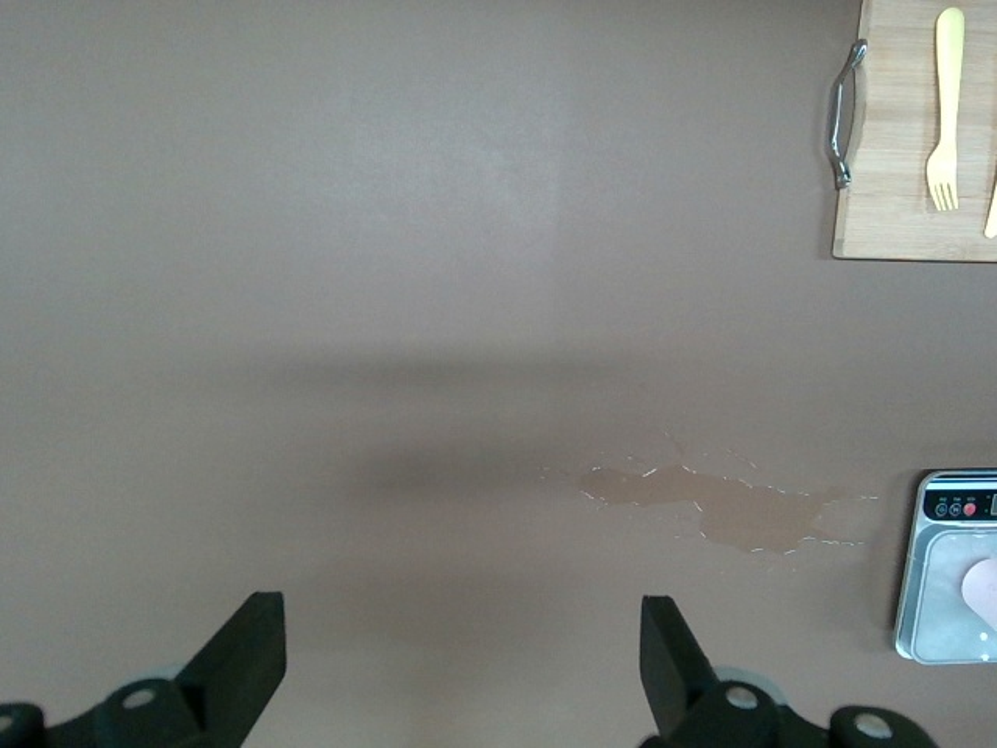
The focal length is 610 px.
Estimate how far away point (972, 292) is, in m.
0.555
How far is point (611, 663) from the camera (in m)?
0.604
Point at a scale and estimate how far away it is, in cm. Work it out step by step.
Location: (946, 614)
Edges: (946, 471), (946, 663)
Span in the image = 663 − 471 = 192 px
Physical span ≈ 19.6 cm
Depth = focal length × physical span ÷ span in the image = 610 × 19.6 ÷ 192 = 62.3 cm
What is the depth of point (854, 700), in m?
0.637
